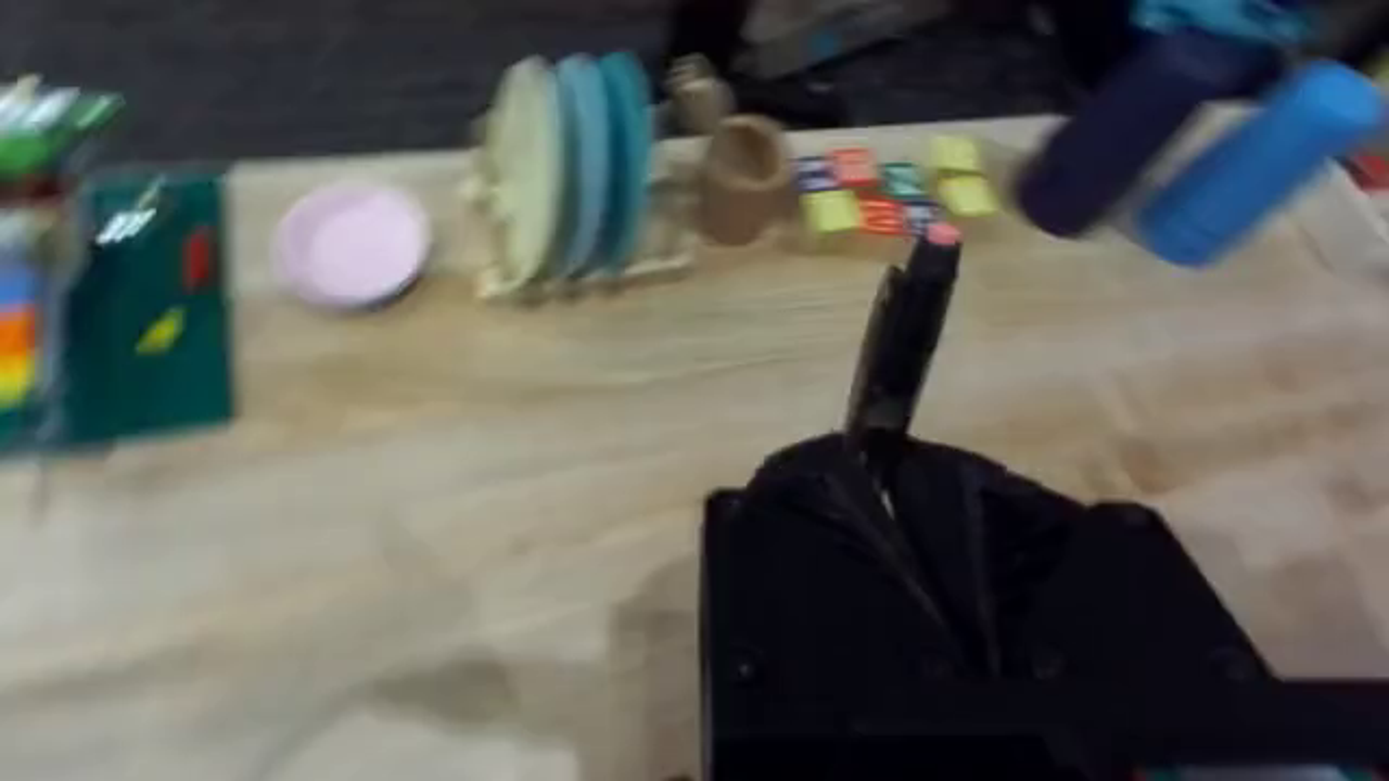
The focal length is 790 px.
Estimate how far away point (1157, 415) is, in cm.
53.0
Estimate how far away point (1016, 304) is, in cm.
54.8
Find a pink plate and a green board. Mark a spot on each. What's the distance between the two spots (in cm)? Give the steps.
Pink plate: pixel (354, 246), depth ≈ 45.8 cm
Green board: pixel (139, 304), depth ≈ 42.4 cm
Gap in the image plane ≈ 10.8 cm
Depth gap = 45.8 - 42.4 = 3.4 cm
Total distance = √(gap in the image plane² + depth gap²) = √(10.8² + 3.4²) = 11.3 cm
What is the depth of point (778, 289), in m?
0.51
